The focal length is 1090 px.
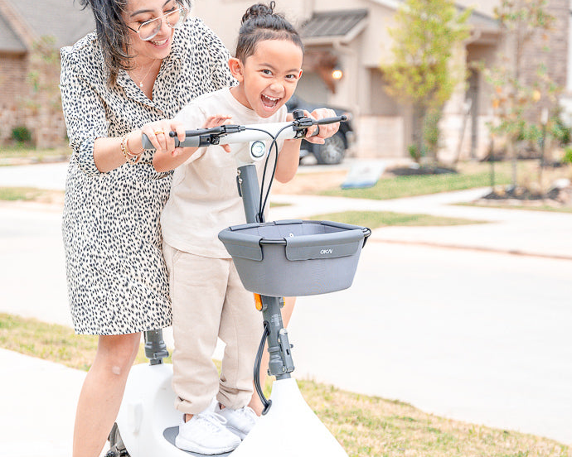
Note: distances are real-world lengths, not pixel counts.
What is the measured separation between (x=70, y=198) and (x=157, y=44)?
0.60 meters

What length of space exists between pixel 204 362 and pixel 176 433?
0.32 meters

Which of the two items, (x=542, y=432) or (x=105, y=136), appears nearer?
(x=105, y=136)

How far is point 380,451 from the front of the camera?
4.68 m

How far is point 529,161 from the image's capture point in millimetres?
26227

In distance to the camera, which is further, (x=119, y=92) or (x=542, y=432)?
(x=542, y=432)

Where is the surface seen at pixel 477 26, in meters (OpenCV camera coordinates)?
(4.77, -5.06, 27.33)

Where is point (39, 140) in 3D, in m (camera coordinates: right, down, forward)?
(-8.48, -3.04, 37.21)

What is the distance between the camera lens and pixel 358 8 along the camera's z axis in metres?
29.6

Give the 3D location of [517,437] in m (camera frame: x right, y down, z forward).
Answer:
(1.08, 0.98, 5.09)

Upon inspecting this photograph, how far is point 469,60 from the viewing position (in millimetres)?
29353

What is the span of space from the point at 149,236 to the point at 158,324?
302 mm

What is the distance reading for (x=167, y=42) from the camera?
11.7 feet

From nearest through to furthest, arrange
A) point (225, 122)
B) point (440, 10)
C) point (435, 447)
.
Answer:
point (225, 122) < point (435, 447) < point (440, 10)

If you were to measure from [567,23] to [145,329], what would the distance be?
94.7 ft

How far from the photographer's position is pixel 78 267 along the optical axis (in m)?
3.65

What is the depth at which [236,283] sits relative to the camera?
12.0 ft

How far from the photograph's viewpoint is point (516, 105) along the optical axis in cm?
1901

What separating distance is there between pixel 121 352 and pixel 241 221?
2.00 feet

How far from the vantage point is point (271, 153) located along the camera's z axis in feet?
11.9

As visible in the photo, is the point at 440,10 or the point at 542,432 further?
the point at 440,10

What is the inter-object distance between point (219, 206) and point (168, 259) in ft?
0.81

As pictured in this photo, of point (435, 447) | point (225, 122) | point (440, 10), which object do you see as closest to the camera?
point (225, 122)
